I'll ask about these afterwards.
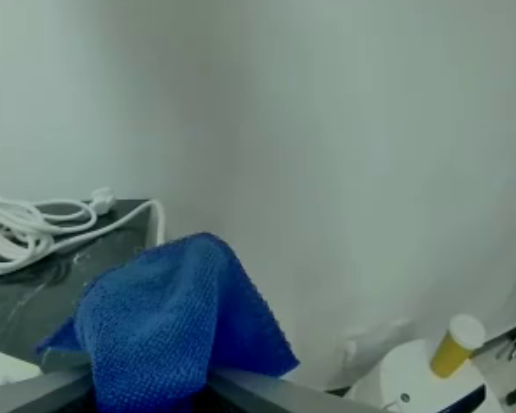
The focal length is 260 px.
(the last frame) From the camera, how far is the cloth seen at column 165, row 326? Depth: 78 mm.
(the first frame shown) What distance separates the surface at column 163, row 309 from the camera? The camera is 85 mm from the surface at column 163, row 309.
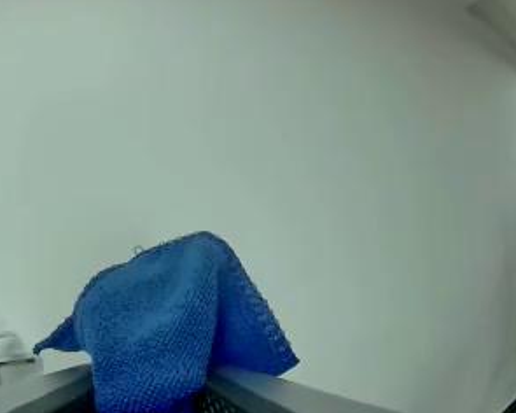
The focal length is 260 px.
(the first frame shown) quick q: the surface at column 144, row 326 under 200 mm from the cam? Yep.
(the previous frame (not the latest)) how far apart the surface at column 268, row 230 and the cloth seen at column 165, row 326 Around 501 mm, point to point.
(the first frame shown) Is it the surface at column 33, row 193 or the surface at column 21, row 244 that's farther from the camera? The farther one is the surface at column 33, row 193.
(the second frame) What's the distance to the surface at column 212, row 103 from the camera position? 843 mm from the camera.
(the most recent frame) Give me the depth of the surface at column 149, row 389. Estimated at 62 mm.
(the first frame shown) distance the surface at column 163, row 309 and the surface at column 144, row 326 They're about 10 mm apart.
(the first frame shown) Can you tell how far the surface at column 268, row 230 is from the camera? 576 mm or so.
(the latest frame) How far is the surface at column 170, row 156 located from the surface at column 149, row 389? Somewhere around 765 mm.
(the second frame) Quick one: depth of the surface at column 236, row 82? 891 mm.
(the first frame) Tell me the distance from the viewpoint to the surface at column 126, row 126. Looks like 407 mm.
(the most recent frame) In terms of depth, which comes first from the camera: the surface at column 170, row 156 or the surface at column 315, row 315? Pretty sure it's the surface at column 170, row 156.
